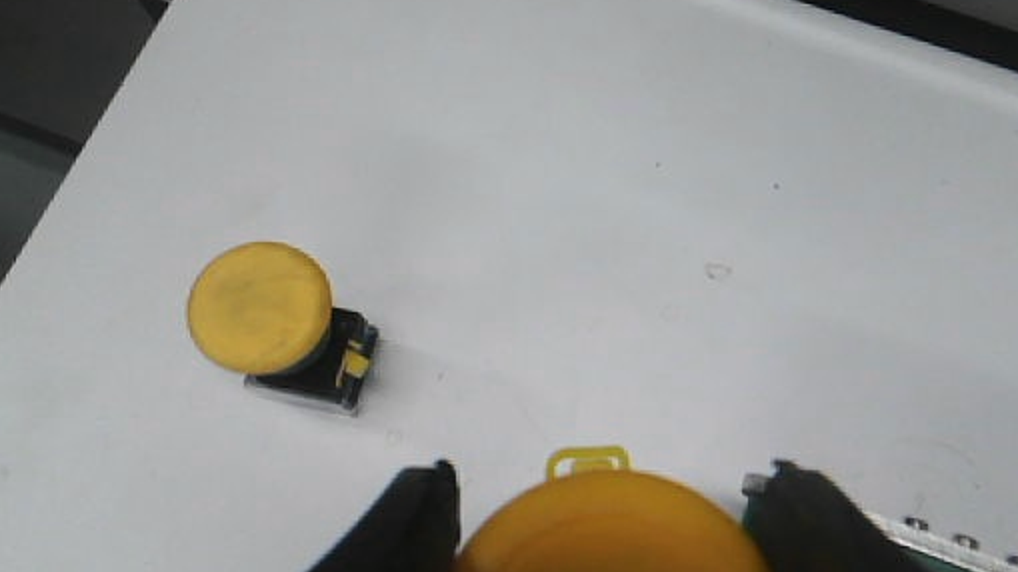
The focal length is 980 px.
the yellow button at <259, 313> est. width ... 3.7 cm
